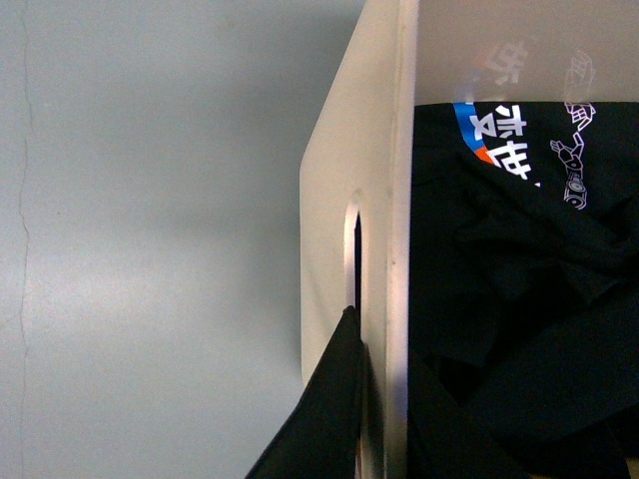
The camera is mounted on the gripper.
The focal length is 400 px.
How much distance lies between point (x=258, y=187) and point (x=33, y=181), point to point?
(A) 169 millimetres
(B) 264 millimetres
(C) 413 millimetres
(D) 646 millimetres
A
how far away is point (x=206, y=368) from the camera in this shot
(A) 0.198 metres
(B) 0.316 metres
B
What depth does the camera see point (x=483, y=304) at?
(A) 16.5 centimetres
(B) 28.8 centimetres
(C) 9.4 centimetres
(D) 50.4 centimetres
B
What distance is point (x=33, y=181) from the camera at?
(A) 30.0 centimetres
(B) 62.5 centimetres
A
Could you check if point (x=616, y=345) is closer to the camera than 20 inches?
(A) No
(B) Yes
B
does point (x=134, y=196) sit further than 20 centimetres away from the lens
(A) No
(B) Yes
B
